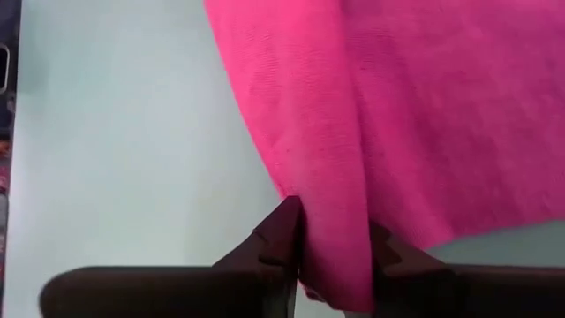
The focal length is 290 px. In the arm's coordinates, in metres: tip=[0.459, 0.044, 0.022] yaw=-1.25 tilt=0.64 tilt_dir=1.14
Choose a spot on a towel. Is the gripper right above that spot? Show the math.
Towel: at (399, 92)
Going straight down, the gripper lands at: (338, 202)
Error right in the image: about 0.029 m
Error up in the image: about 0.046 m
Image right, in the arm's axes = (cos(yaw), sin(yaw)) = (cos(-1.25), sin(-1.25)) = (0.315, -0.949)
Image up, in the arm's axes = (-sin(yaw), cos(yaw)) = (0.949, 0.315)
Move = error right * image right + error up * image up = 0.029 * (0.315, -0.949) + 0.046 * (0.949, 0.315) = (0.053, -0.013) m
Target = tip + move = (0.459, 0.044) + (0.053, -0.013) = (0.512, 0.031) m
Distance to move = sqrt(0.053^2 + (-0.013)^2) = 0.055 m
Lined up (within 0.02 m)? 0.055 >= 0.02, so no
